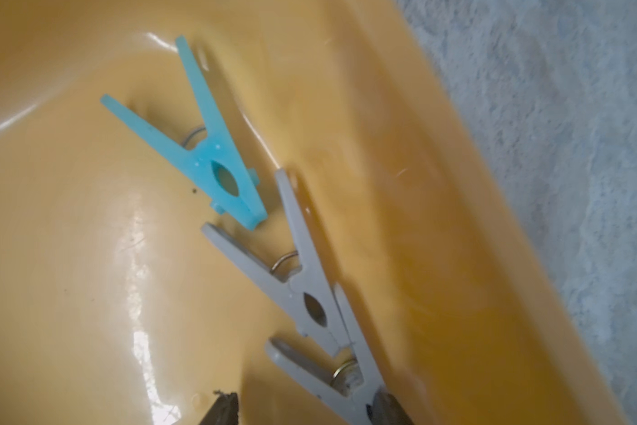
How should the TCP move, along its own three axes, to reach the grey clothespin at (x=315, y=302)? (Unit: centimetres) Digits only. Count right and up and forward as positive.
(0.3, 2.2, 1.9)
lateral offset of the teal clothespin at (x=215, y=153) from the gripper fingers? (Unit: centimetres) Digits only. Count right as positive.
-2.8
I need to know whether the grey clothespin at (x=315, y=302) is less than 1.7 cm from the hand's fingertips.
No
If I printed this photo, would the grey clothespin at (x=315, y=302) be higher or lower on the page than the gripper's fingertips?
Higher
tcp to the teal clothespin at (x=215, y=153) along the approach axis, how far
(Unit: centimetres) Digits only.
2.9
